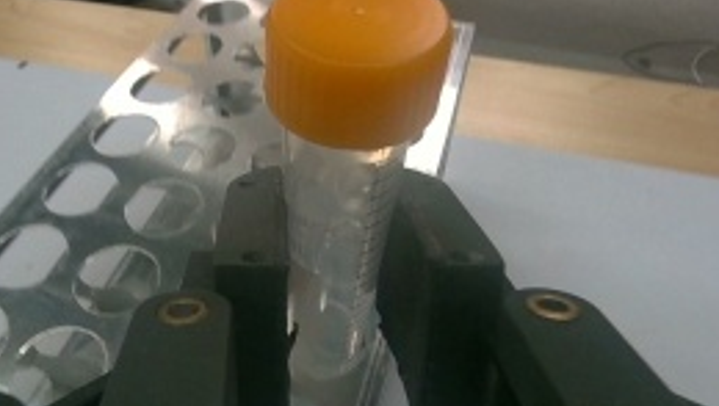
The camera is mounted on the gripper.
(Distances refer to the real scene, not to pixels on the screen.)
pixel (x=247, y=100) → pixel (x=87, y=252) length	2.7 inches
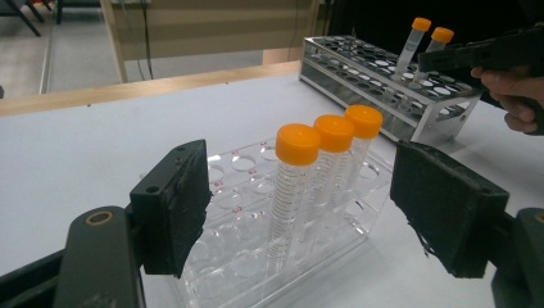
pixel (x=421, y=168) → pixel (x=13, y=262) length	10.2 inches
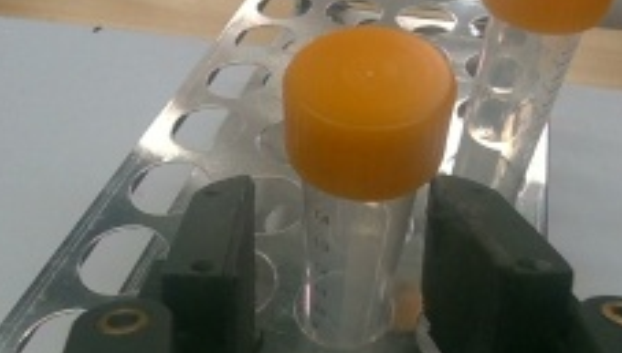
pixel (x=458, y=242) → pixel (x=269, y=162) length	2.8 inches
